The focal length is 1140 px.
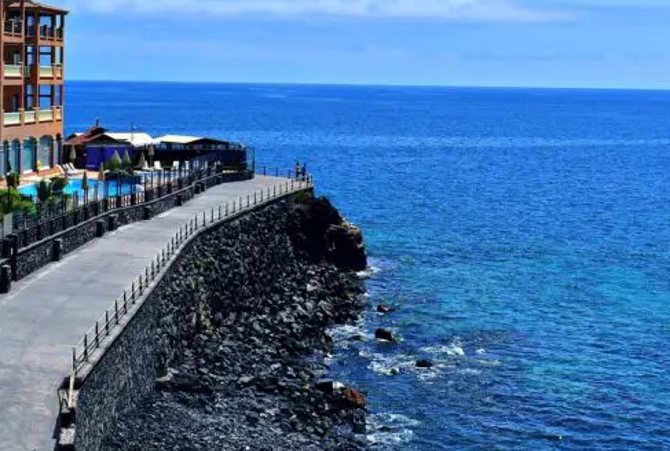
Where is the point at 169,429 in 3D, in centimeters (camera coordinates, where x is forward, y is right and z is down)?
(3481, -497, 609)

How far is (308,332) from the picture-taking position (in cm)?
5367

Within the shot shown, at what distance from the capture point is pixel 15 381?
29.6 m

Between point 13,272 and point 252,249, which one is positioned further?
point 252,249

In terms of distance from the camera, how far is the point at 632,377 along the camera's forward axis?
4824cm

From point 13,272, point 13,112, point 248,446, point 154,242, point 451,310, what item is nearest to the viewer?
point 248,446

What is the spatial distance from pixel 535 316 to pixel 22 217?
2692 cm

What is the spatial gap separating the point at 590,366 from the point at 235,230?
1920cm

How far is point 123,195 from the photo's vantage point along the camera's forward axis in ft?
201

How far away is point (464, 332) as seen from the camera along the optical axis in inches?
2172

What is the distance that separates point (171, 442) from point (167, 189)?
105 feet

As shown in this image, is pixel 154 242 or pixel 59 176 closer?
pixel 154 242

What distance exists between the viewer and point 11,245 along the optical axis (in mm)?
41536

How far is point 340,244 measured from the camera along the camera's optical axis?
70354 millimetres

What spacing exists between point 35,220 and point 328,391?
45.8 ft

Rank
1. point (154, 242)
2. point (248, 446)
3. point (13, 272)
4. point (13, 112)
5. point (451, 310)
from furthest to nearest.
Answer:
point (13, 112), point (451, 310), point (154, 242), point (13, 272), point (248, 446)

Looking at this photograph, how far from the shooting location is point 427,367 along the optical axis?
1906 inches

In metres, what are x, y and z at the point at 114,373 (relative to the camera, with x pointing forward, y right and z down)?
(33.41, -6.38, 4.26)

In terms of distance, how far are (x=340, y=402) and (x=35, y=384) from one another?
15.1 meters

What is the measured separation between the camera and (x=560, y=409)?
43.7m

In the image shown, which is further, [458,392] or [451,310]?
[451,310]

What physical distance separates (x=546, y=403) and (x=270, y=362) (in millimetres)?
11052

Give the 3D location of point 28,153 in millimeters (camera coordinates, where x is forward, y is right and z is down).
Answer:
(75384, -20441, -4800)
